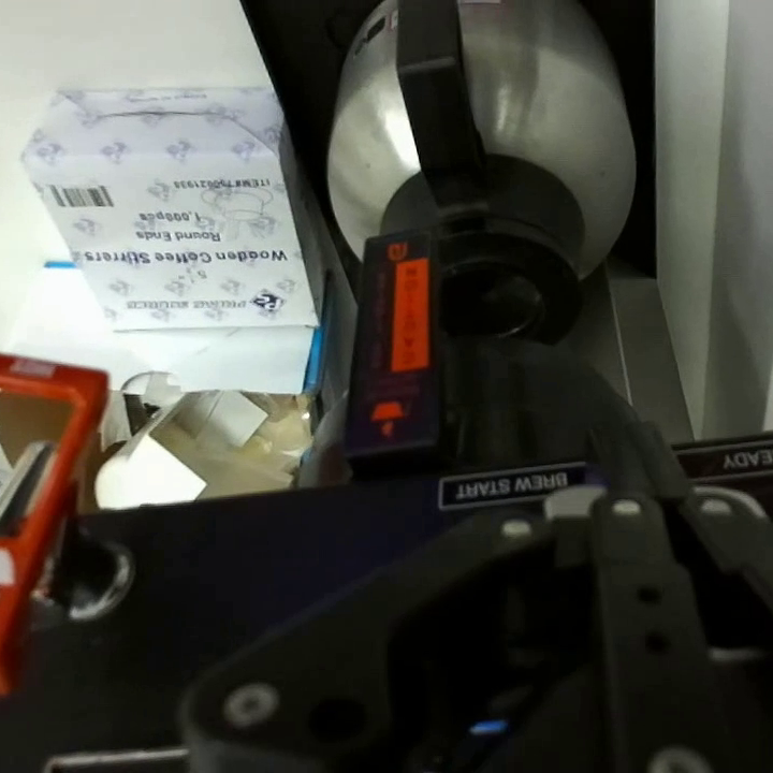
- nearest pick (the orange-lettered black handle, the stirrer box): orange-lettered black handle
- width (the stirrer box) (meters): 0.146
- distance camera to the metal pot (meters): 0.382
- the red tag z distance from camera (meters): 0.151
